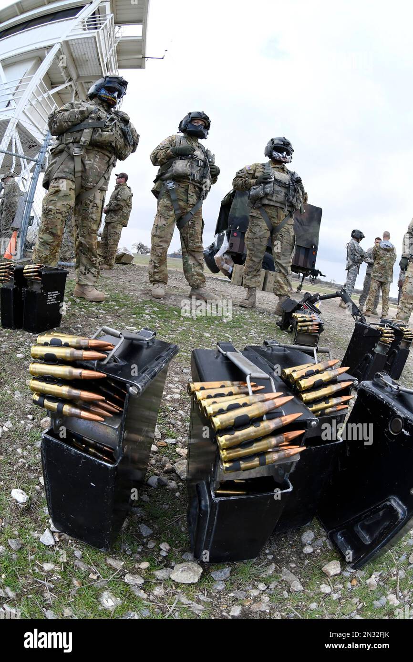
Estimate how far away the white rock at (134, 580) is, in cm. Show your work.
Endpoints: (123, 578), (144, 581)
Real size ≈ 10.1 cm
Apparent size = sqrt((144 - 123)^2 + (581 - 578)^2) = 21 px
Focal length ≈ 380 px
Distance from the camera = focal length * real size / apparent size = 380 * 10.1 / 21 = 182.8 cm
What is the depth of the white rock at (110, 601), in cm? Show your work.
Endpoints: (101, 593), (119, 605)
Real size ≈ 10.1 cm
Apparent size = sqrt((119 - 101)^2 + (605 - 593)^2) = 22 px
Distance from the camera = focal length * real size / apparent size = 380 * 10.1 / 22 = 174.5 cm
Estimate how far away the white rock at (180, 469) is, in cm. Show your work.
Endpoints: (181, 459), (181, 480)
Real size ≈ 15.4 cm
Apparent size = 480 - 459 = 21 px
Distance from the camera = focal length * real size / apparent size = 380 * 15.4 / 21 = 278.7 cm
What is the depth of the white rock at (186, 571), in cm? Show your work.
Endpoints: (170, 573), (201, 573)
Real size ≈ 16.4 cm
Apparent size = 201 - 170 = 31 px
Distance from the camera = focal length * real size / apparent size = 380 * 16.4 / 31 = 201.0 cm
